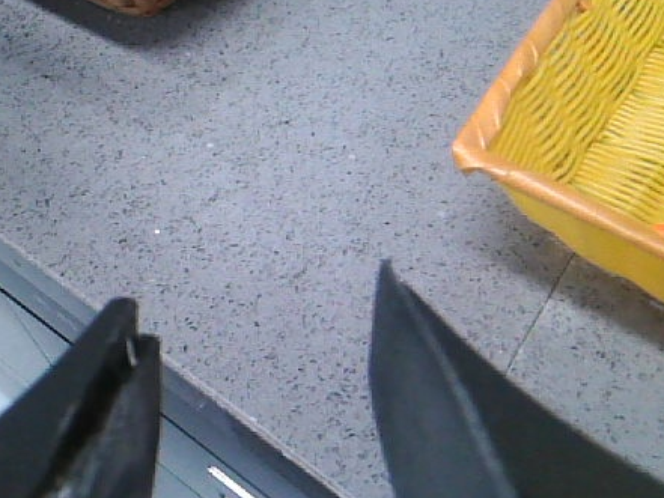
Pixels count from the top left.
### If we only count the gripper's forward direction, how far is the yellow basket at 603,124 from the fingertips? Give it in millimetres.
About 264 mm.

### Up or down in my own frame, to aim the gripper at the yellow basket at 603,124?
Down.

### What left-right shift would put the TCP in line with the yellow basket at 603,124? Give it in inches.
7.0 in to the right.

